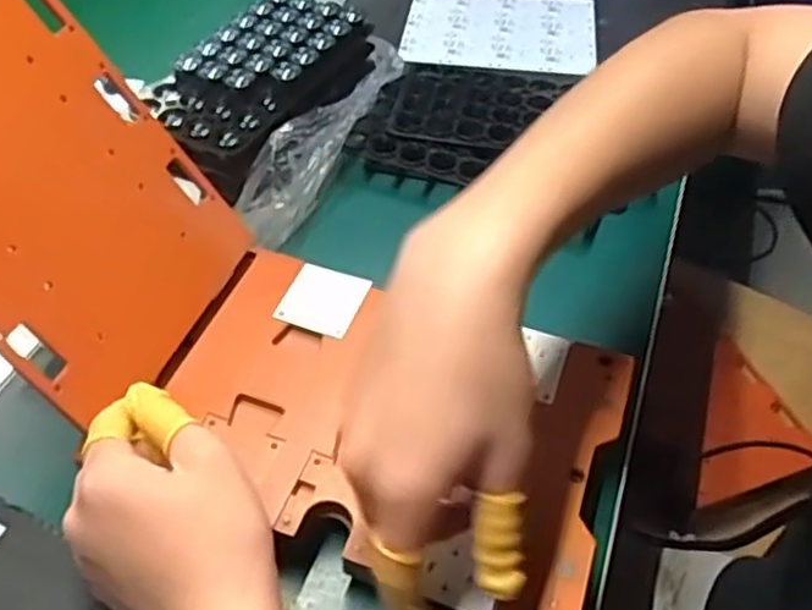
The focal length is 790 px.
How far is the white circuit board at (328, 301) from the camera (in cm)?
47.0
